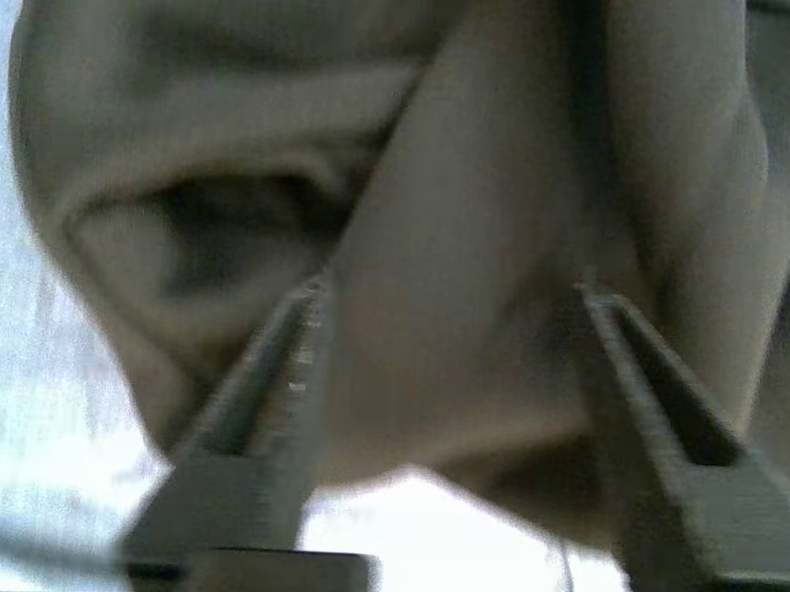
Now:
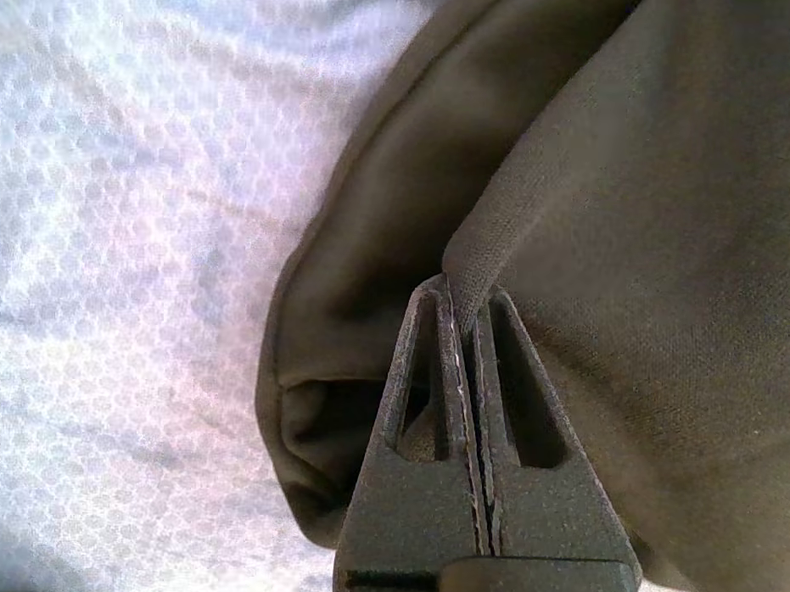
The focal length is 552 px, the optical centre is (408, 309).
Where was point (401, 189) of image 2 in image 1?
out of view
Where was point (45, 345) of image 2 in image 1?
out of view
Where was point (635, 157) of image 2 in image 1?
out of view
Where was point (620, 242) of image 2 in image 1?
out of view
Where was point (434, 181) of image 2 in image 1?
out of view
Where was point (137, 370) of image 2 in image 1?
out of view
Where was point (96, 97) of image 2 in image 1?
out of view
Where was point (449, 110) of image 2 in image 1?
out of view
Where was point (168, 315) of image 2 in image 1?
out of view
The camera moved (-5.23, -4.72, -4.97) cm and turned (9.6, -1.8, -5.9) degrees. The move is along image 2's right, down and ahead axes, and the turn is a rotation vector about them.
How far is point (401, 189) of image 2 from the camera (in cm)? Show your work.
In image 1: out of view, so can't triangulate
Depth ≈ 18.2 cm
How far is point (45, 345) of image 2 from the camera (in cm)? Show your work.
In image 1: out of view, so can't triangulate
Depth ≈ 19.2 cm
